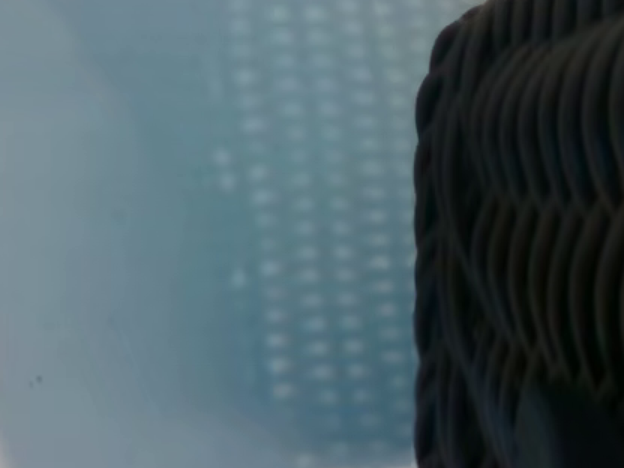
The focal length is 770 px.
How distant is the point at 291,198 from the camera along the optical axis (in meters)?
0.132

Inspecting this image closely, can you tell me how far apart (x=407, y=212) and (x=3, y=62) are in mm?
72

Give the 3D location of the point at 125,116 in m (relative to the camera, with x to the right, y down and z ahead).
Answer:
(-0.029, -0.018, 0.119)

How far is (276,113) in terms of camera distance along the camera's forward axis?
131 millimetres

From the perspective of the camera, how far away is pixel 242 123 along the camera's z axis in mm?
128

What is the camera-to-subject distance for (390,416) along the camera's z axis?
139 millimetres

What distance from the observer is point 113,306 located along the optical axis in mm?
118

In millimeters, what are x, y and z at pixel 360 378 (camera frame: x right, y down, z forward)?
(8, 25, 137)

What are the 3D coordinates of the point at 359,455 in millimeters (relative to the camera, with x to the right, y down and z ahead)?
(8, 37, 136)

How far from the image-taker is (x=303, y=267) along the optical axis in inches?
5.22

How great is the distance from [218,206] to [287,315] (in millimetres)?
22

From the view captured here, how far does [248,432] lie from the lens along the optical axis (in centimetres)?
12.6

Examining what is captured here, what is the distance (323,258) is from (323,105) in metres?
0.027

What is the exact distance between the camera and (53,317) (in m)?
0.114

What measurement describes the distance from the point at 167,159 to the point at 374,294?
0.044m

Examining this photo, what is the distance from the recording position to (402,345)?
0.459 feet

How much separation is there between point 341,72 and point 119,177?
0.044 meters

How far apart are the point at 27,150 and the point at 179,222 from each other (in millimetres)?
26
